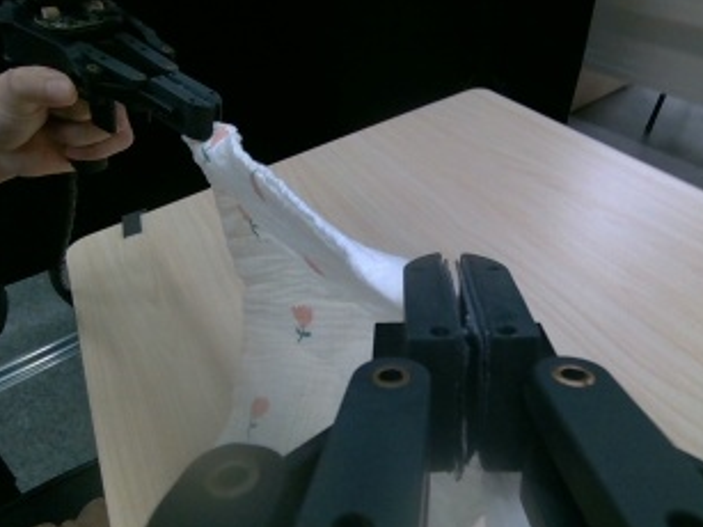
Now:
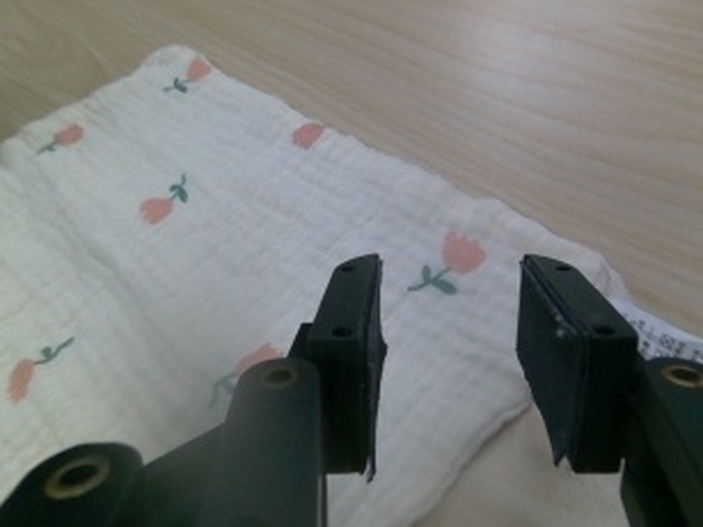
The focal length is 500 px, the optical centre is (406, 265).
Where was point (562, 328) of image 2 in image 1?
on the gripper
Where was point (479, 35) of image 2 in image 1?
[640, 340]
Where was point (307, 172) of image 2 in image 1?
hidden
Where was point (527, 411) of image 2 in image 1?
out of view
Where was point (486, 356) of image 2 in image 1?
out of view
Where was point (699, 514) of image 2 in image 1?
on the gripper
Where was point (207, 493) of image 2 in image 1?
on the gripper
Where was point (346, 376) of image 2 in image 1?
on the gripper
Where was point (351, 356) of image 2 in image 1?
on the gripper
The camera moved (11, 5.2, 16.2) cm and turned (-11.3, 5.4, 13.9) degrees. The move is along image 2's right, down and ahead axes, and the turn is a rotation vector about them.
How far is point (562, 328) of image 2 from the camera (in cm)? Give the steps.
Match in image 1: it moves with the camera, so can't triangulate
Depth by eye ≈ 7.7 cm
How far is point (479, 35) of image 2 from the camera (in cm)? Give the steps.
Match in image 1: (640, 340)
Lens distortion: small
Without the rotation = (640, 340) rotated by (11.3, -5.4, -13.9) degrees = (584, 190)
Parallax in y = 190 - 35 = 155 px
Pixels from centre = 190 - 265 = -75 px
Depth = (focal length × move down - pixels from centre × move ahead) / parallax = (500 × 5.2 - (-75) × 16.2) / 155 = (2600 - (-1215)) / 155 = 3815 / 155 = 24.6 cm
